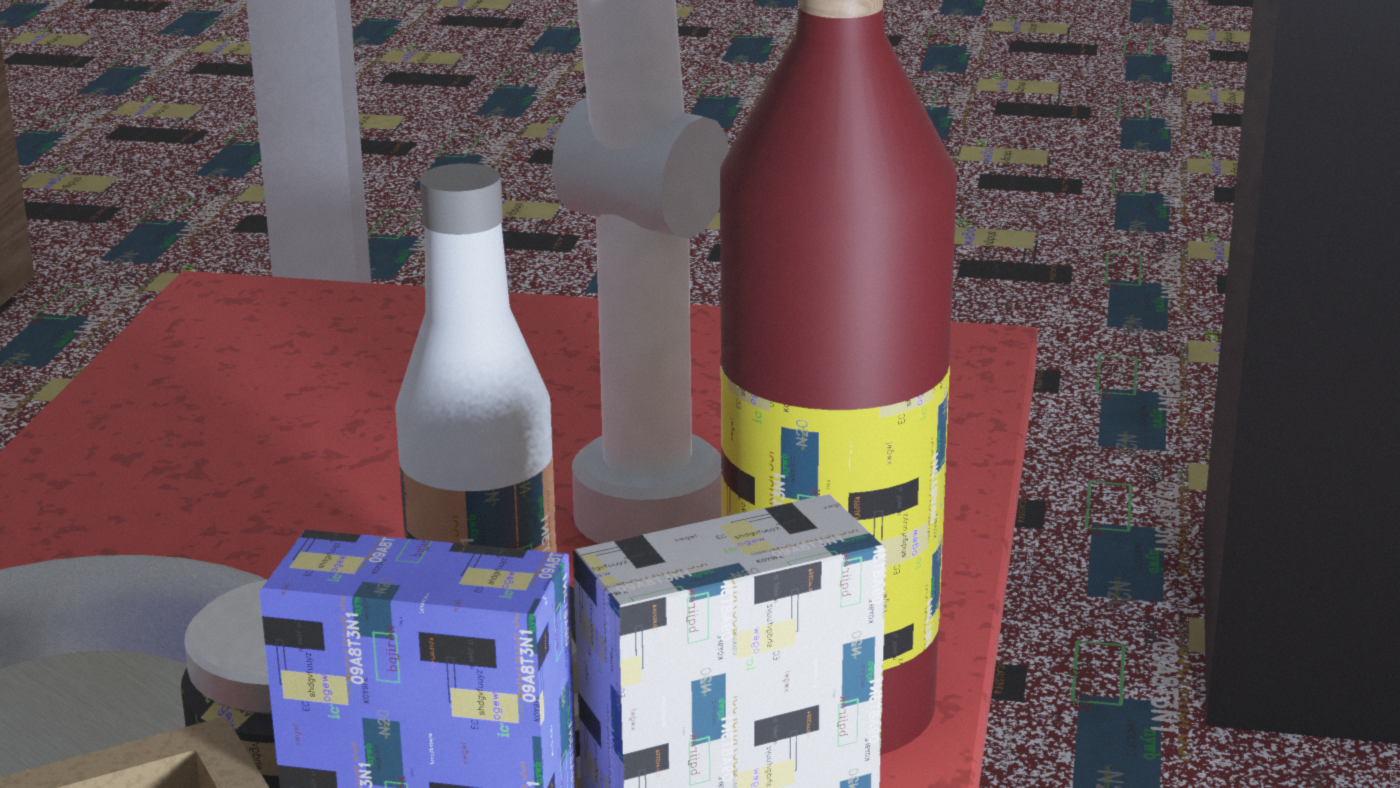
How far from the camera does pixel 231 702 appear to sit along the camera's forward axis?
0.774 metres

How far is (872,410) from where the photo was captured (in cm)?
86.0

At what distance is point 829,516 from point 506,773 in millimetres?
128

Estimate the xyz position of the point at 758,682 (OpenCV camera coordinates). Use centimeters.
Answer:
(1.8, 8.8, 71.1)

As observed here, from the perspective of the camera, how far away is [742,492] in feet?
2.934

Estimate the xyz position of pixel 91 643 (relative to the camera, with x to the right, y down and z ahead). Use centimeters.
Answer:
(-26.1, 10.7, 100.1)

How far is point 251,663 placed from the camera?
77.5 cm

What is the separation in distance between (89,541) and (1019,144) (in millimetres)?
2456

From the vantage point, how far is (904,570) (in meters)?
0.898

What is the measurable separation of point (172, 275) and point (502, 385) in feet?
7.144

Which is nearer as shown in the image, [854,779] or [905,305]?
[854,779]

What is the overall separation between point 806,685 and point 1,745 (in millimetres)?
383

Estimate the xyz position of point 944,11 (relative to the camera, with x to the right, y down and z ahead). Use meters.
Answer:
(0.420, -0.658, 4.010)

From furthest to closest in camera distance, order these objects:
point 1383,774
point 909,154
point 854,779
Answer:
point 1383,774 > point 909,154 > point 854,779

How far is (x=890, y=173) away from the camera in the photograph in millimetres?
829

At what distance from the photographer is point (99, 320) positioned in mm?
2843

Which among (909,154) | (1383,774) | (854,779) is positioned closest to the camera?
(854,779)

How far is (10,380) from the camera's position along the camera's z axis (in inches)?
105.87

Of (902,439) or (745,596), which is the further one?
(902,439)

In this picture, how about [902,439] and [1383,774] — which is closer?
[902,439]

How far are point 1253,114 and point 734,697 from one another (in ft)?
4.551

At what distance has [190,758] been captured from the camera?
72.5 cm

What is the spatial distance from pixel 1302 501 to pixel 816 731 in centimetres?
127.2
